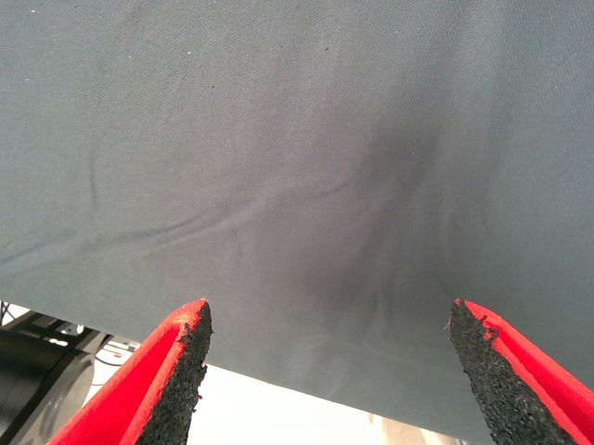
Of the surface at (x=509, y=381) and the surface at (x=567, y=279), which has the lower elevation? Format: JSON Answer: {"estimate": "surface at (x=567, y=279)"}
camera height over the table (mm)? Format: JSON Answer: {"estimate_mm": 169}
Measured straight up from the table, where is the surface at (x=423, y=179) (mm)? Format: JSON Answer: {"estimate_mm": 0}
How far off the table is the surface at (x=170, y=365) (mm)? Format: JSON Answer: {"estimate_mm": 115}
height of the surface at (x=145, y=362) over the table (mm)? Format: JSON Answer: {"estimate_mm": 116}
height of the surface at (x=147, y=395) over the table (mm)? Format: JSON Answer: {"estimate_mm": 122}
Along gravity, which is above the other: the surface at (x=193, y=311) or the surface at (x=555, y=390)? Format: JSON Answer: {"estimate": "surface at (x=555, y=390)"}
